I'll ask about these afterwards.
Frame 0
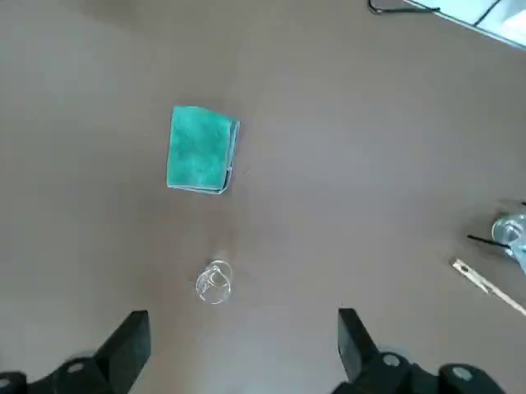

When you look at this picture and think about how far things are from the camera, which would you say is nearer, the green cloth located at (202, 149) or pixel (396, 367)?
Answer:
Pixel (396, 367)
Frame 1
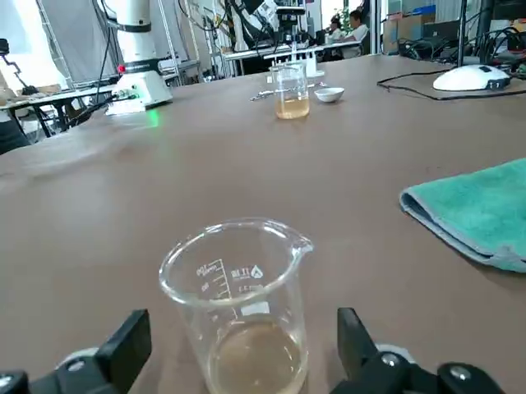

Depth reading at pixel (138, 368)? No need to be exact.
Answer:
14 cm
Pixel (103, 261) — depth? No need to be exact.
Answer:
28 cm
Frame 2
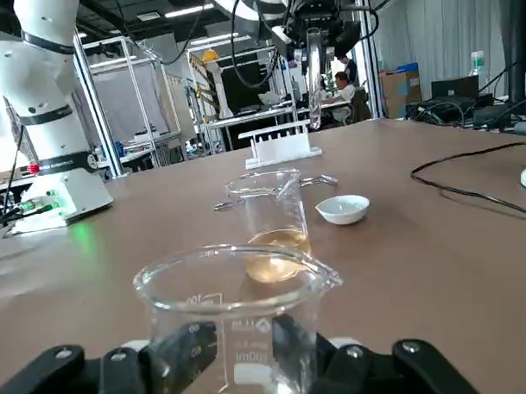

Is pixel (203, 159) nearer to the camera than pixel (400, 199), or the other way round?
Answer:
Pixel (400, 199)
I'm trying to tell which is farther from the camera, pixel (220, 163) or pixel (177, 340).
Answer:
Pixel (220, 163)
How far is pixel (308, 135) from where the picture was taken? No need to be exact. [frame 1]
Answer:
53 cm
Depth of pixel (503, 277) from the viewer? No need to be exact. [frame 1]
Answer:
19 cm
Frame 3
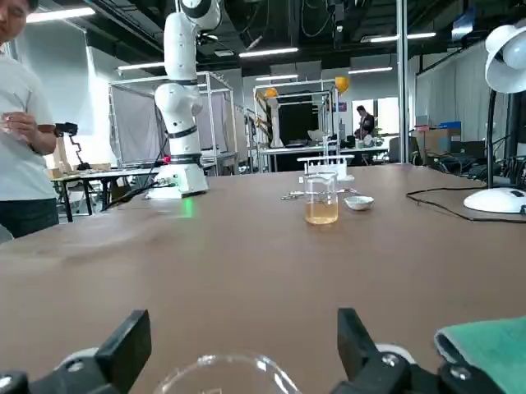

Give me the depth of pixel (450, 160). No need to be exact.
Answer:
133 cm
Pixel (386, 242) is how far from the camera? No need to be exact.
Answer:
52 cm
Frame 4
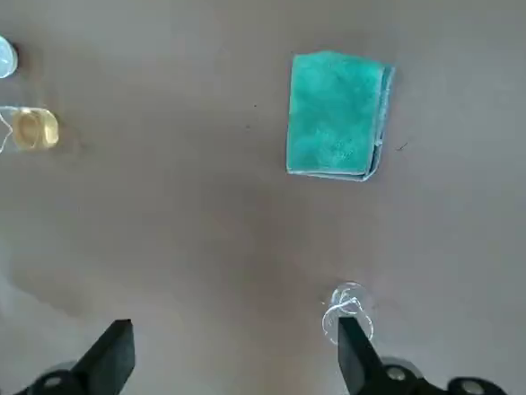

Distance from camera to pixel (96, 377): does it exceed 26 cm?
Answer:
Nope
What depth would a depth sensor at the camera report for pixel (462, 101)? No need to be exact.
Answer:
39 cm
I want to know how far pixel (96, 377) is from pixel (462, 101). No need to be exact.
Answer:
43 cm
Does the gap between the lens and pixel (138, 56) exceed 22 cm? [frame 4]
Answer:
Yep
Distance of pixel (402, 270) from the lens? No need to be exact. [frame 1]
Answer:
21 cm
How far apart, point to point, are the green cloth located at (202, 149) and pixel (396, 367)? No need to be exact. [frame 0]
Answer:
51 cm
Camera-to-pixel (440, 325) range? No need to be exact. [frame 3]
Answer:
29 cm
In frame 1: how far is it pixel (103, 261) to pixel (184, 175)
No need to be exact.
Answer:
19 cm
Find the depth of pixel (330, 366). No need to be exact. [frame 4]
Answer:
51 cm
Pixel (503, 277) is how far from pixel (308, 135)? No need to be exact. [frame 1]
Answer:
37 cm
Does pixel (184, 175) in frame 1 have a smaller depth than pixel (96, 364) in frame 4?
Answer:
Nope
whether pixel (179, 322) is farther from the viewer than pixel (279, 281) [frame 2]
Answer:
Nope
